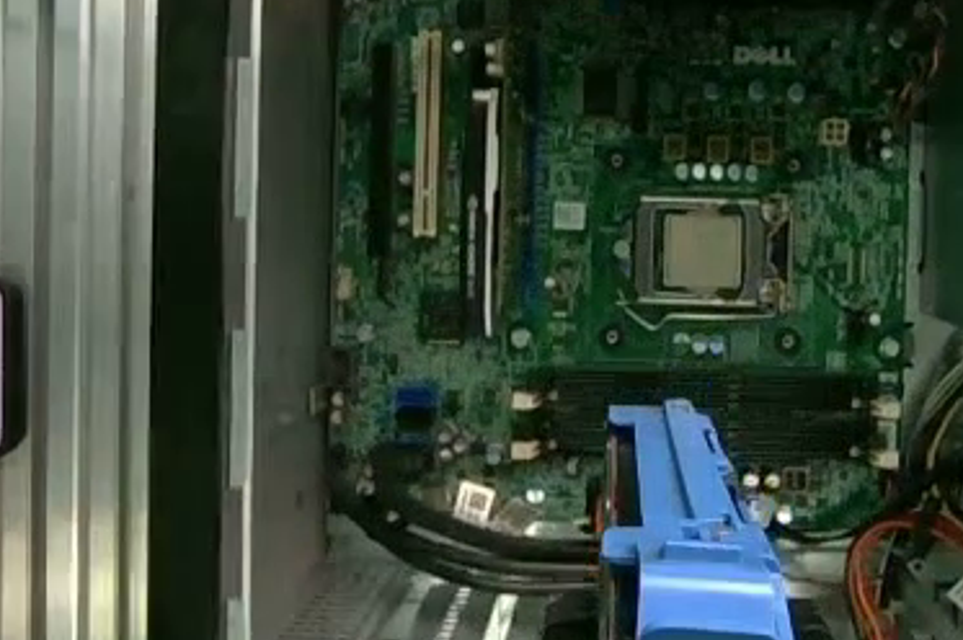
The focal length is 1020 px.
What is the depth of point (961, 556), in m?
0.41
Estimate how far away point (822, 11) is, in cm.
43.2
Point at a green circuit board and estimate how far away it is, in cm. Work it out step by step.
Location: (610, 197)
Opposite edges: (337, 221), (905, 227)
Size in pixels = sqrt((905 - 337)**2 + (227 - 221)**2) = 568 px
Real size ~ 24.1 cm
Depth = focal length * real size / size in pixels = 1020 * 24.1 / 568 = 43.3 cm
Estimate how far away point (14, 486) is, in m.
0.45
